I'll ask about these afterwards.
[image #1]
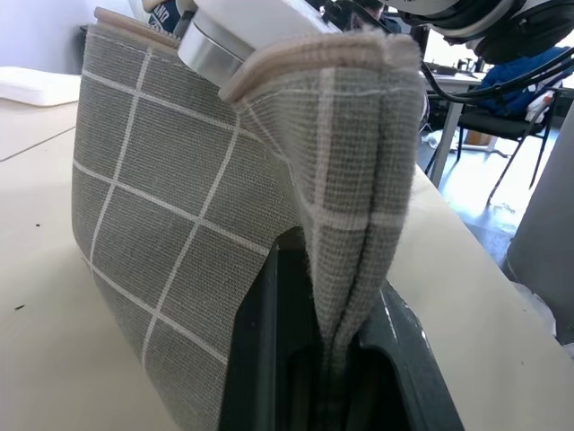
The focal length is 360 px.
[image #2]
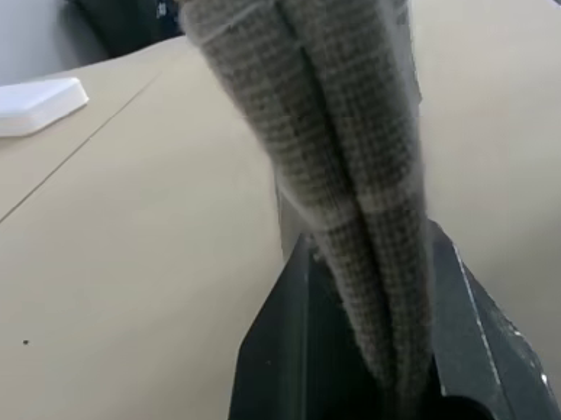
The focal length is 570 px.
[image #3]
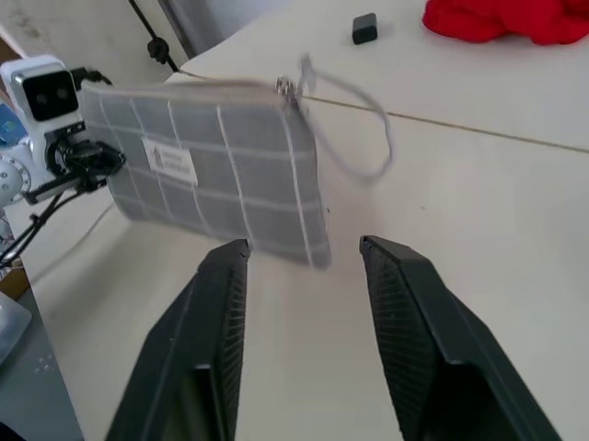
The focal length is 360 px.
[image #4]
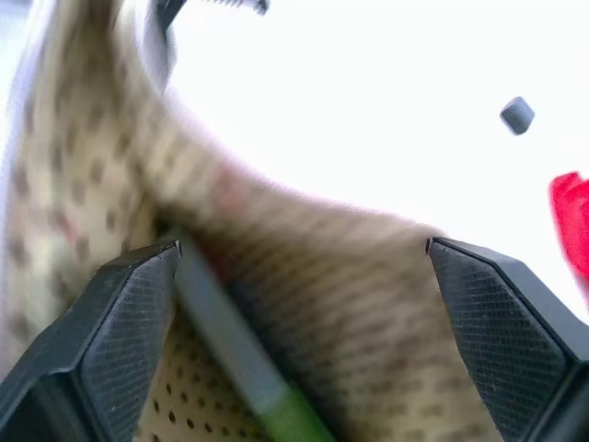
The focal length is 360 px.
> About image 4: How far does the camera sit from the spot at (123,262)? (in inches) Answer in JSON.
{"value_in": 3.1}
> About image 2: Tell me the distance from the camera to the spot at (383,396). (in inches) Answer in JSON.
{"value_in": 2.4}
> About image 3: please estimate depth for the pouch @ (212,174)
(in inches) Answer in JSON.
{"value_in": 10.8}
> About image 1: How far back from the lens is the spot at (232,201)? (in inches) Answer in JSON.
{"value_in": 4.1}
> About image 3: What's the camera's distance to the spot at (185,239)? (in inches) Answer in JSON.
{"value_in": 14.4}
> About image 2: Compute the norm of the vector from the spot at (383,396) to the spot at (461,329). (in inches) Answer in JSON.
{"value_in": 0.4}
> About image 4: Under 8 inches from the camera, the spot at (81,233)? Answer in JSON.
{"value": true}
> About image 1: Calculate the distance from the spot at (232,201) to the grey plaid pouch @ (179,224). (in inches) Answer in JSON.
{"value_in": 0.9}
